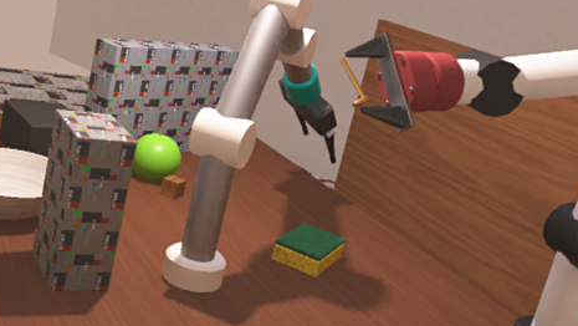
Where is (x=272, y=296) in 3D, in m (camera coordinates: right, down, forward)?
(-0.021, 0.164, 0.964)

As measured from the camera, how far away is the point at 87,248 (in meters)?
0.837

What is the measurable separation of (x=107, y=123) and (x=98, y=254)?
146mm

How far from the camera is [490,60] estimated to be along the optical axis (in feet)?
3.006

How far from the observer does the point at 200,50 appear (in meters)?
1.390

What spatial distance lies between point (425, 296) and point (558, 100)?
0.486 metres

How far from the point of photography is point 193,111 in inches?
56.41

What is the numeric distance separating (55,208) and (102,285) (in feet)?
0.336

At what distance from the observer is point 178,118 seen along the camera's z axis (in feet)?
4.617

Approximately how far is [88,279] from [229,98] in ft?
0.845

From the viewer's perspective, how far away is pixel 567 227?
94.1 centimetres

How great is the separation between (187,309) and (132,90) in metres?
0.526

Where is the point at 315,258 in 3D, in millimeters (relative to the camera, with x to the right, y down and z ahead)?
(33, 125, 1044)

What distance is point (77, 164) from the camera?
0.797 metres

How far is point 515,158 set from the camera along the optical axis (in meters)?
1.438

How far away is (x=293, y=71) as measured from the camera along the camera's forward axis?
3.889 feet

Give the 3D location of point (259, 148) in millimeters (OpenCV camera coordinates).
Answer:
(-63, -30, 1608)
